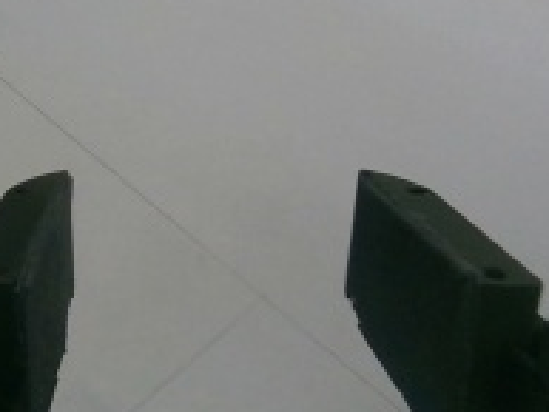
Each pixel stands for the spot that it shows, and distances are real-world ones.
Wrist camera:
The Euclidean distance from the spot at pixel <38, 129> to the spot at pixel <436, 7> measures 8.6 in.
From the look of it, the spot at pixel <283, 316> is 8.3 in from the camera.
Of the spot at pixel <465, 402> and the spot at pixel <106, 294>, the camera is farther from the spot at pixel <106, 294>.
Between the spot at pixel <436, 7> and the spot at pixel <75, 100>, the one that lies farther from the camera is the spot at pixel <436, 7>.
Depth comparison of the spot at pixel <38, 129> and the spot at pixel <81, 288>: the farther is the spot at pixel <38, 129>.
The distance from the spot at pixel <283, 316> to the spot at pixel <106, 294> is 2.4 in.
